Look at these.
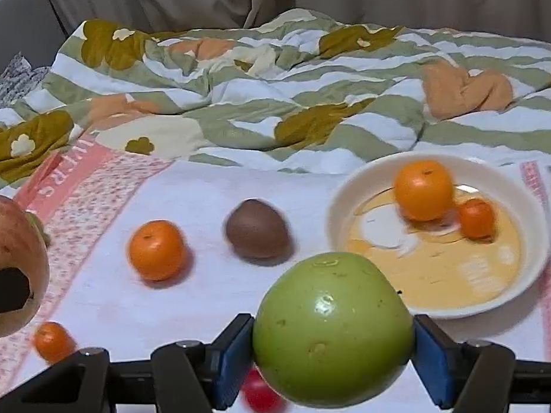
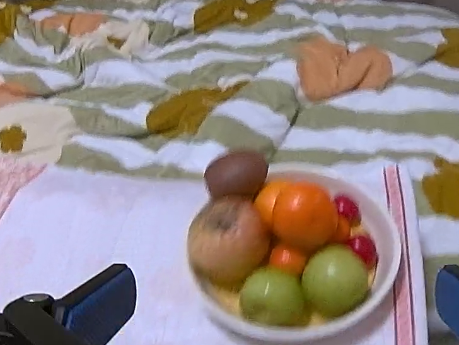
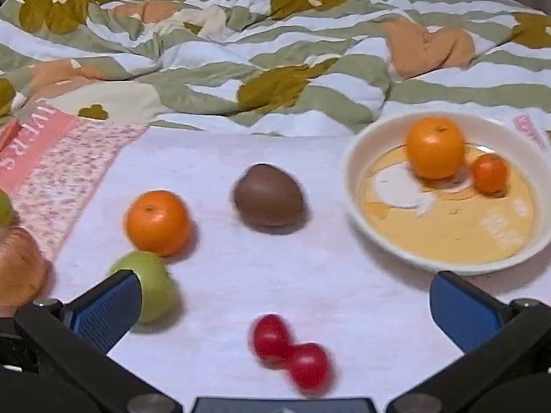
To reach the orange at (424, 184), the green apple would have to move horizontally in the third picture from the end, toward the right.
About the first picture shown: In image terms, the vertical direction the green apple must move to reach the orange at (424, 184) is up.
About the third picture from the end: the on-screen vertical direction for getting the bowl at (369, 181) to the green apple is down
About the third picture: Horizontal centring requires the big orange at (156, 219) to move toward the right.
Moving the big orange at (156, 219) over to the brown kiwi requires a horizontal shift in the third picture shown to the right.
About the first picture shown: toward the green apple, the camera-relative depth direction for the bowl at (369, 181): closer
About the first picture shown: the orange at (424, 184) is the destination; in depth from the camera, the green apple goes farther
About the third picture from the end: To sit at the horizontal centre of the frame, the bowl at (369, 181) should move left.
